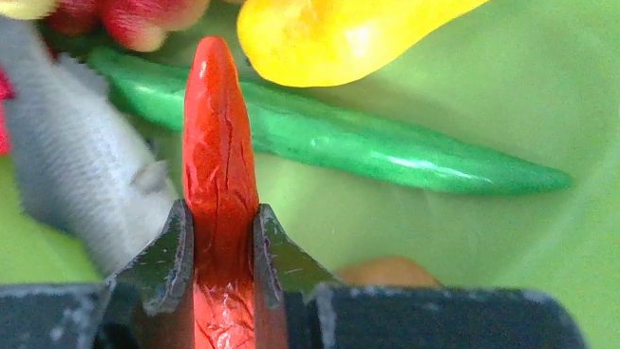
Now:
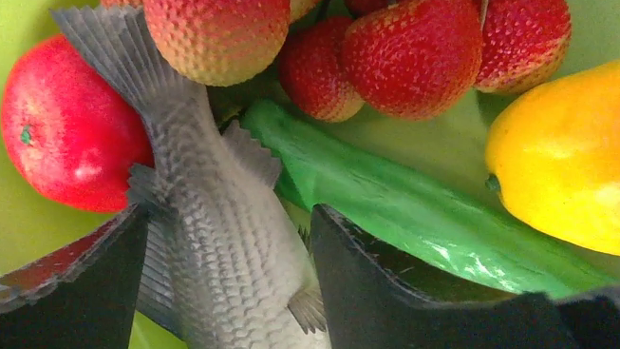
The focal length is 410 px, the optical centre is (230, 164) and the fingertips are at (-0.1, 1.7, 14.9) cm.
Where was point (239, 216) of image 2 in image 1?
[82, 121]
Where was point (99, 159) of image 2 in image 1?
out of view
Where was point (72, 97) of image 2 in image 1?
out of view
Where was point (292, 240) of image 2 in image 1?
[129, 134]
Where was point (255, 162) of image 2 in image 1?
[87, 80]
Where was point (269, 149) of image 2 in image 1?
[104, 75]
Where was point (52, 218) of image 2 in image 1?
out of view
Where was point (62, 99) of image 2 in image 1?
out of view
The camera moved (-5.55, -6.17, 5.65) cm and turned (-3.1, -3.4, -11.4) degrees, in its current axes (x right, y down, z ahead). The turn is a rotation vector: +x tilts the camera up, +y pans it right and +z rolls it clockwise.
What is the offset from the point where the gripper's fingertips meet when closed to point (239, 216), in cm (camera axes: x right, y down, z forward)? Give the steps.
Match in image 1: (82, 121)
Lens distortion: small
With the camera's turn undone = (82, 121) rotated by (3.1, 3.4, 11.4) degrees = (121, 74)
Disparity in y = 74 − 216 = -142 px
Pixels from centre = 74 − 164 = -90 px
Depth = (focal length × move down − pixels from centre × move ahead) / disparity = (410 × (-6.17) − (-90) × 5.65) / (-142) = (-2529.7 − (-508.5)) / (-142) = -2021.2 / (-142) = 14.2 cm
Right of the camera = (x − centre x) × depth / focal length = (239 − 230) × 14.2 / 410 = 0.3 cm
Down from the camera = (y − centre y) × depth / focal length = (216 − 164) × 14.2 / 410 = 1.8 cm
Offset = (right, down, depth) − fingertips = (0.3, 1.8, 14.2) − (-0.1, 1.7, 14.9) = (0.4, 0.1, -0.7) cm
If I closed now, would that point be between the fingertips? yes
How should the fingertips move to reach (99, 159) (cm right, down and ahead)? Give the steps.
Match in image 1: out of view, so can't triangulate
Estimated depth ≈ 14.4 cm
Right of the camera = (x − centre x) × depth / focal length = (99 − 230) × 14.4 / 410 = -4.6 cm
Down from the camera = (y − centre y) × depth / focal length = (159 − 164) × 14.4 / 410 = -0.2 cm
Offset = (right, down, depth) − fingertips = (-4.6, -0.2, 14.4) − (-0.1, 1.7, 14.9) = (-4.5, -1.9, -0.5) cm
If I closed now, would that point be between the fingertips? maybe
